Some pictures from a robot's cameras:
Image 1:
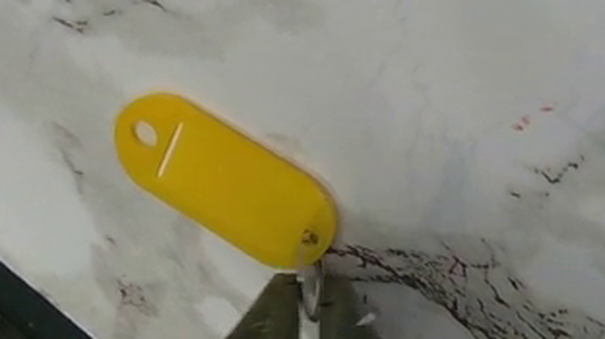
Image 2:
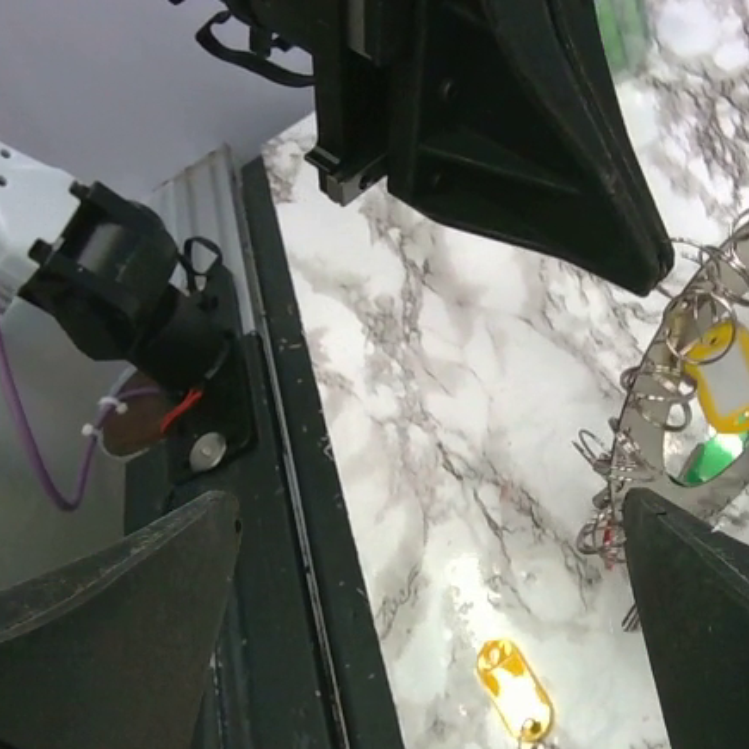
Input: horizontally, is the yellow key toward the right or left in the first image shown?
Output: left
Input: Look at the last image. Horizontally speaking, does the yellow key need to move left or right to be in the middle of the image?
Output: left
